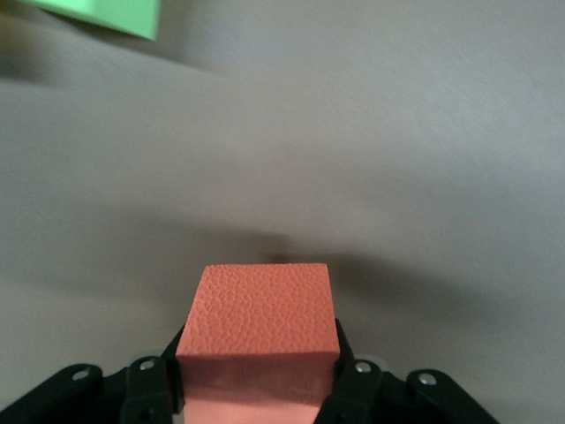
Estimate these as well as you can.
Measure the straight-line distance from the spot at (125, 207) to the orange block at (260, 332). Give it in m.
About 0.128 m.
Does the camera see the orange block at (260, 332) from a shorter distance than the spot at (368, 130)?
Yes.
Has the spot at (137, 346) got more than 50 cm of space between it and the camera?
No.
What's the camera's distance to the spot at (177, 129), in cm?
About 18.9 cm.
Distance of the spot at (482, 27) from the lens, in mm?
About 172 mm.
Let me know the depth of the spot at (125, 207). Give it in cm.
About 20.4 cm.
